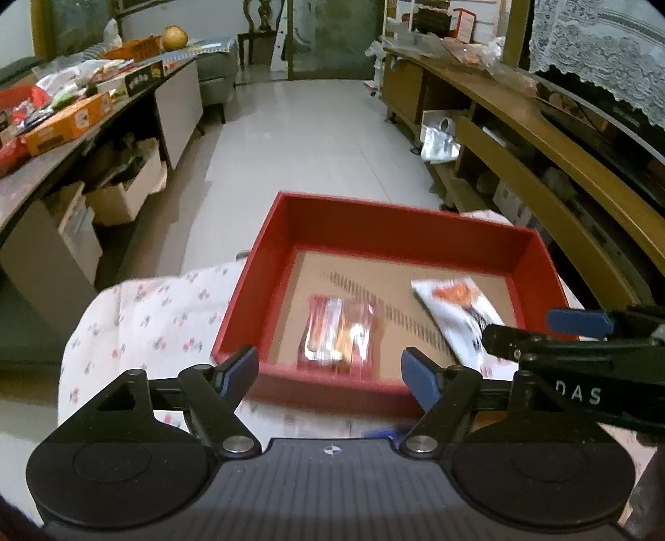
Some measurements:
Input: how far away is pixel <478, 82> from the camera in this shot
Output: approximately 65.9 cm
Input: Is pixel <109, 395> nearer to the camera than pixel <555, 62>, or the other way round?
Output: pixel <109, 395>
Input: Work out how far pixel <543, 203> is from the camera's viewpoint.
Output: approximately 43.1 cm
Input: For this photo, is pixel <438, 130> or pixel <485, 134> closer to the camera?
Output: pixel <485, 134>
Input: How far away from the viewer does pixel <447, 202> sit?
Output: approximately 84.9 cm
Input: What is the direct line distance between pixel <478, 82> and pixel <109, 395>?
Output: approximately 95.0 cm
